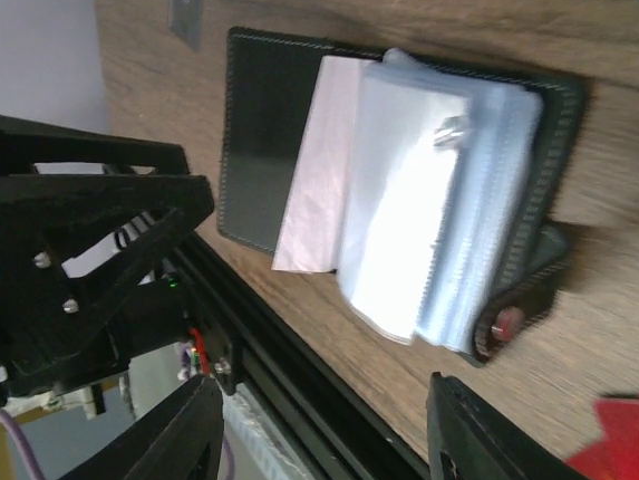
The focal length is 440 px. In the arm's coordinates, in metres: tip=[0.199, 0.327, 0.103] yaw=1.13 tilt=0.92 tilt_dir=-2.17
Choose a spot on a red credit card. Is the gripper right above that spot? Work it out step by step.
Red credit card: at (638, 426)
Spot straight below the gripper: (472, 327)
Error right in the picture ≈ 0.037 m
Error up in the picture ≈ -0.029 m
Picture right, in the arm's axes = (cos(yaw), sin(yaw)) = (cos(1.13), sin(1.13)) = (0.427, 0.904)
Picture up, in the arm's axes = (-sin(yaw), cos(yaw)) = (-0.904, 0.427)
Move = error right × picture right + error up × picture up = 0.037 × (0.427, 0.904) + (-0.029) × (-0.904, 0.427) = (0.042, 0.021) m
Goal = tip + move = (0.199, 0.327) + (0.042, 0.021) = (0.241, 0.348) m
Distance to move = √(0.042² + 0.021²) = 0.047 m
Lined up (within 0.02 m)? 0.047 ≥ 0.02, so no
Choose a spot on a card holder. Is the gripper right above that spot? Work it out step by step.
Card holder: at (271, 73)
Spot straight below the gripper: (472, 327)
Error right in the picture ≈ -0.117 m
Error up in the picture ≈ 0.074 m
Picture right, in the arm's axes = (cos(yaw), sin(yaw)) = (cos(1.13), sin(1.13)) = (0.427, 0.904)
Picture up, in the arm's axes = (-sin(yaw), cos(yaw)) = (-0.904, 0.427)
Move = error right × picture right + error up × picture up = -0.117 × (0.427, 0.904) + 0.074 × (-0.904, 0.427) = (-0.117, -0.074) m
Goal = tip + move = (0.199, 0.327) + (-0.117, -0.074) = (0.082, 0.253) m
Distance to move = √((-0.117)² + (-0.074)²) = 0.138 m
Lined up (within 0.02 m)? 0.138 ≥ 0.02, so no
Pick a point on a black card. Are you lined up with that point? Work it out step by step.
Black card: at (184, 22)
Spot straight below the gripper: (472, 327)
Error right in the picture ≈ -0.266 m
Error up in the picture ≈ 0.117 m
Picture right, in the arm's axes = (cos(yaw), sin(yaw)) = (cos(1.13), sin(1.13)) = (0.427, 0.904)
Picture up, in the arm's axes = (-sin(yaw), cos(yaw)) = (-0.904, 0.427)
Move = error right × picture right + error up × picture up = -0.266 × (0.427, 0.904) + 0.117 × (-0.904, 0.427) = (-0.219, -0.191) m
Goal = tip + move = (0.199, 0.327) + (-0.219, -0.191) = (-0.020, 0.136) m
Distance to move = √((-0.219)² + (-0.191)²) = 0.291 m
Lined up (within 0.02 m)? 0.291 ≥ 0.02, so no
